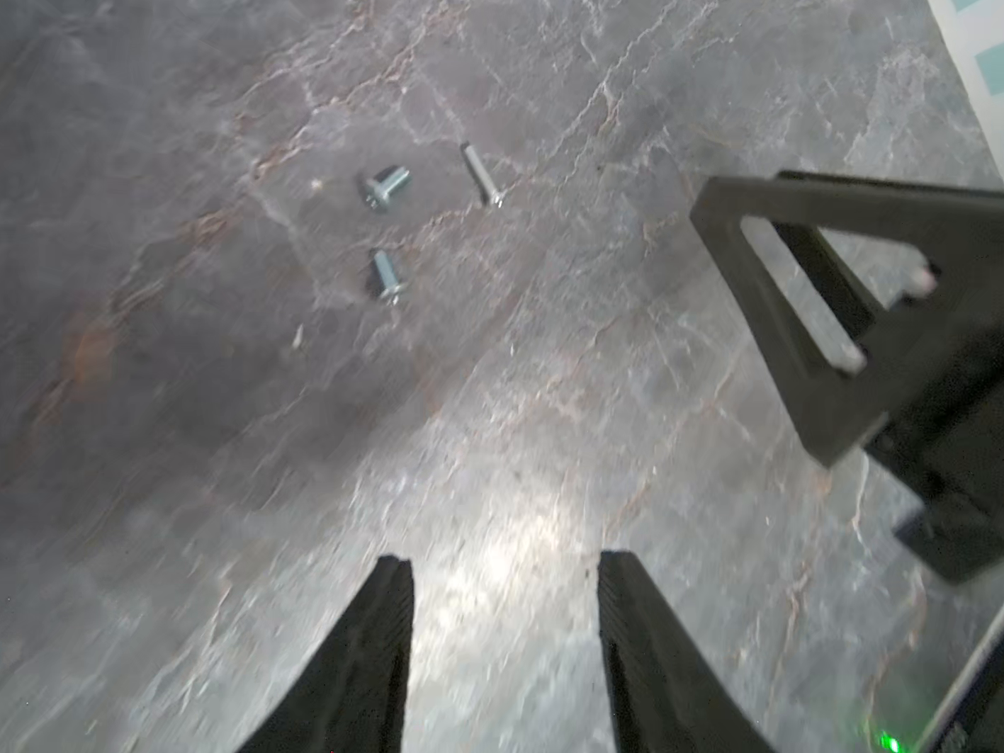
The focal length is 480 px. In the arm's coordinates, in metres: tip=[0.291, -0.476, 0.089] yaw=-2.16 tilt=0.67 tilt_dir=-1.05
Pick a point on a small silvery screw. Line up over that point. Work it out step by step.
Small silvery screw: at (381, 191)
Where the gripper would land: (428, 498)
Error right in the picture ~ -0.019 m
Error up in the picture ~ 0.095 m
Picture right, in the arm's axes = (cos(yaw), sin(yaw)) = (cos(-2.16), sin(-2.16)) = (-0.556, -0.831)
Picture up, in the arm's axes = (-sin(yaw), cos(yaw)) = (0.831, -0.556)
Move = error right * picture right + error up * picture up = -0.019 * (-0.556, -0.831) + 0.095 * (0.831, -0.556) = (0.090, -0.037) m
Target = tip + move = (0.291, -0.476) + (0.090, -0.037) = (0.381, -0.513) m
Distance to move = sqrt(0.090**2 + (-0.037)**2) = 0.097 m
Lined up before moving (within 0.02 m)? 0.097 >= 0.02, so no
